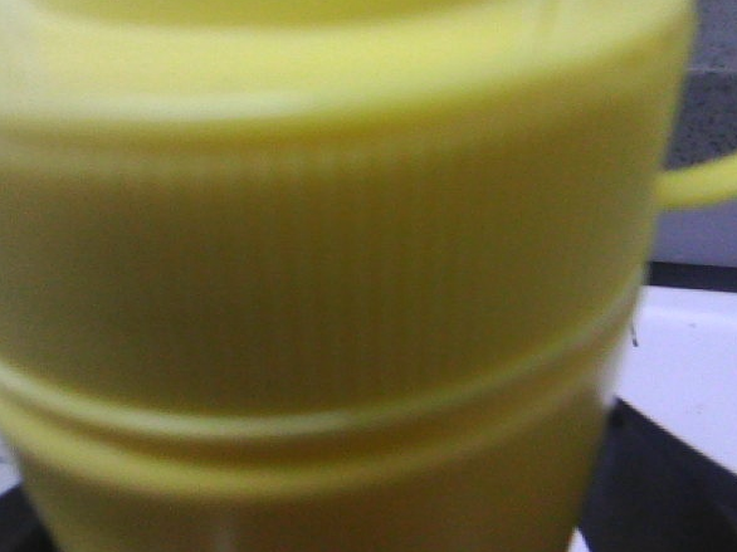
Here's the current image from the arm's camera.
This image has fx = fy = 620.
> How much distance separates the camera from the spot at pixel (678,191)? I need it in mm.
250 mm or so.
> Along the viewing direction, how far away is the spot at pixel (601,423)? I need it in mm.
Estimated at 95 mm.
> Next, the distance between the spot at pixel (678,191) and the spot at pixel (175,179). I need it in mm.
Close to 195 mm.
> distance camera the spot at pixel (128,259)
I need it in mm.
It's roughly 156 mm from the lens.
